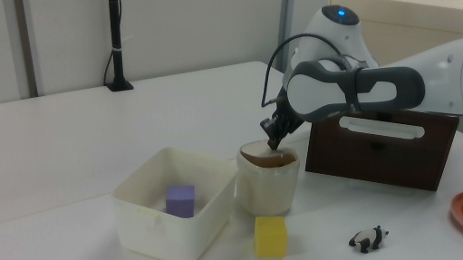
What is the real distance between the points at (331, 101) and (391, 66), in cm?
11.5
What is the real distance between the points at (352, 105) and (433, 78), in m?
0.13
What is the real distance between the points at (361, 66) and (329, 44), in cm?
7.0
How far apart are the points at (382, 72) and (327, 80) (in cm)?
9.9
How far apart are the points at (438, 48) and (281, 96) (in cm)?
37.6
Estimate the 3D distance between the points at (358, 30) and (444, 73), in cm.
23.9
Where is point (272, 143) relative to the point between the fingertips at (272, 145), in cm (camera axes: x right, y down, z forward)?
0.0, -0.2, -2.4
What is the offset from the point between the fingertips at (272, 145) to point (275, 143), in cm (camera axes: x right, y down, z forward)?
0.8, -0.2, -2.3
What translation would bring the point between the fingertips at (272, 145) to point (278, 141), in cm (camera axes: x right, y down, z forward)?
1.4, -0.6, -2.0
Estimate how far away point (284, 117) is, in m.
1.12
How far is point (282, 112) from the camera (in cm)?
110.4
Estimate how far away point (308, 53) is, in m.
0.98
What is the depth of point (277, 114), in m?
1.11
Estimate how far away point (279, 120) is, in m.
1.12
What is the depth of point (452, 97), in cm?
76.3
